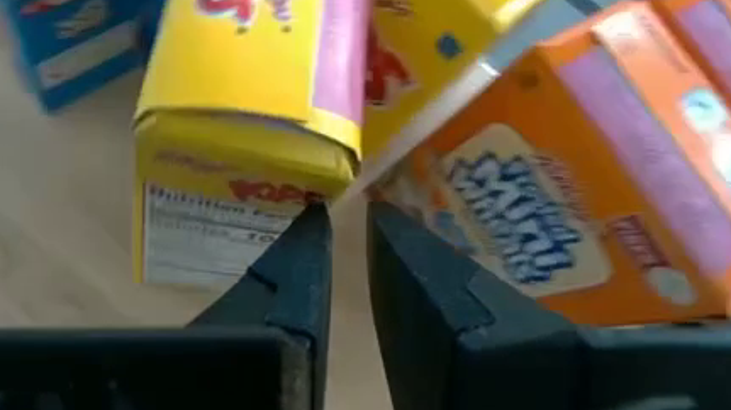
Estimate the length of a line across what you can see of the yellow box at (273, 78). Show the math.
Physical size ≈ 4.0 cm
Edges: (148, 70), (361, 85)
Size in the image = √((361 - 148)² + (85 - 70)²) = 214 px
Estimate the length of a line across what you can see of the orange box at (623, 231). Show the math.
Physical size ≈ 6.8 cm
Edges: (496, 82), (697, 317)
Size in the image = √((697 - 496)² + (317 - 82)²) = 309 px
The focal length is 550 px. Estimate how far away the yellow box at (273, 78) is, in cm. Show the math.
Distance from the camera = focal length · physical size / size in the image = 550 · 4.0 / 214 = 10.3 cm
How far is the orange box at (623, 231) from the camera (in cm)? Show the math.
Distance from the camera = focal length · physical size / size in the image = 550 · 6.8 / 309 = 12.1 cm
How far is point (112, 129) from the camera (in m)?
0.223
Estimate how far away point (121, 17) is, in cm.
19.0
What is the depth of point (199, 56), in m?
0.098
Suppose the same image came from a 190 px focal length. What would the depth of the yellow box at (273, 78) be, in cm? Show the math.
Distance from the camera = focal length · physical size / size in the image = 190 · 4.0 / 214 = 3.6 cm
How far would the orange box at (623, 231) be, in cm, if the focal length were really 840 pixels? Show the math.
Distance from the camera = focal length · physical size / size in the image = 840 · 6.8 / 309 = 18.5 cm
